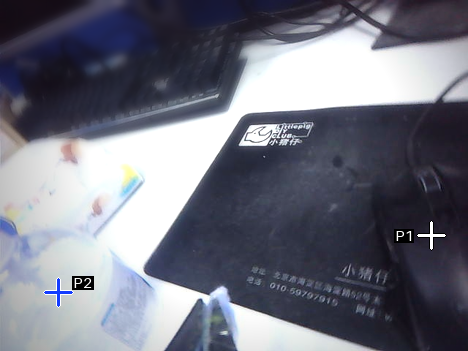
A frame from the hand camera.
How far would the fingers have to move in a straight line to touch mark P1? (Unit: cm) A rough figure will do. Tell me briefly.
Approximately 13 centimeters.

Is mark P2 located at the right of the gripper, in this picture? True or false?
False.

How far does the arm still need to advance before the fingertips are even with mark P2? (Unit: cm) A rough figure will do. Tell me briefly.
5 centimeters ahead.

